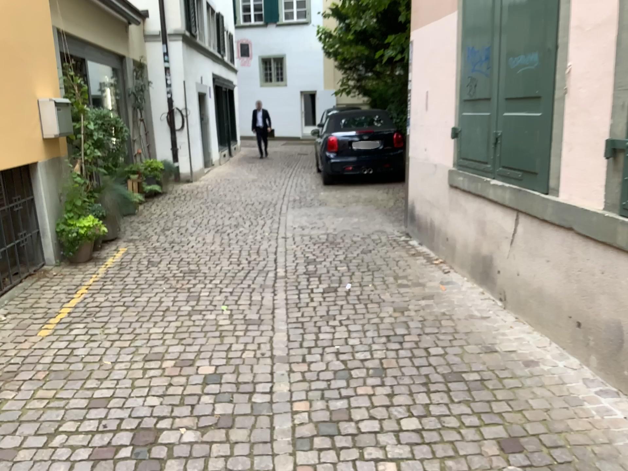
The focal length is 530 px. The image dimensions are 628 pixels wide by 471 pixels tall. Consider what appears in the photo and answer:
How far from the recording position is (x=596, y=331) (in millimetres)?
2725

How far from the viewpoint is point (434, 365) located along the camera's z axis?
2975mm

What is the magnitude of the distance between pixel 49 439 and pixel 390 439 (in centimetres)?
153

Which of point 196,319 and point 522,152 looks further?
point 196,319

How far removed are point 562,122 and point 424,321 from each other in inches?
59.2

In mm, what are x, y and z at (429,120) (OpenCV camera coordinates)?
(1129, -1081, 4938)

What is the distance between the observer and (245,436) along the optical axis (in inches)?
94.3

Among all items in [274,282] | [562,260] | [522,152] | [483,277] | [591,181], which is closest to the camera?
[591,181]

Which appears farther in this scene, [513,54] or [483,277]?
[483,277]

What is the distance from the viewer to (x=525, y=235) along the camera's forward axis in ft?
11.2

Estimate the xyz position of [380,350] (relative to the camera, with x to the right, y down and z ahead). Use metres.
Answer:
(0.43, 0.69, 3.19)

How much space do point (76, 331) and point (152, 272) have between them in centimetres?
135

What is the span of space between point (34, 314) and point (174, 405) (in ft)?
5.76

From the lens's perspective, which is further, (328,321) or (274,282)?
(274,282)

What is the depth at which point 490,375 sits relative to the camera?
2.83 meters

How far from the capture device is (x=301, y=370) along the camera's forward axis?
298 cm

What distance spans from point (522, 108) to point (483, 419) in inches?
78.0

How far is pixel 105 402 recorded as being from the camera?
8.79ft

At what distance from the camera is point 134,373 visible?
117 inches

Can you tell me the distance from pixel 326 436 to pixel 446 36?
139 inches

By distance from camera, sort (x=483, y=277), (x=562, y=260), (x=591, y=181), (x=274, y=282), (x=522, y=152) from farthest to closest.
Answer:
1. (x=274, y=282)
2. (x=483, y=277)
3. (x=522, y=152)
4. (x=562, y=260)
5. (x=591, y=181)

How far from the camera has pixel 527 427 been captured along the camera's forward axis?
2.38 metres

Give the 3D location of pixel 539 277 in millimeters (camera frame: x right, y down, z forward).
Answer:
(1429, 257, 3264)
